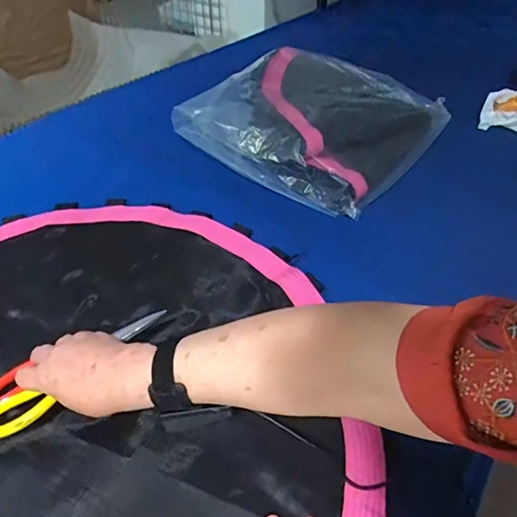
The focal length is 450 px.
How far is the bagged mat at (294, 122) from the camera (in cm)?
86.9
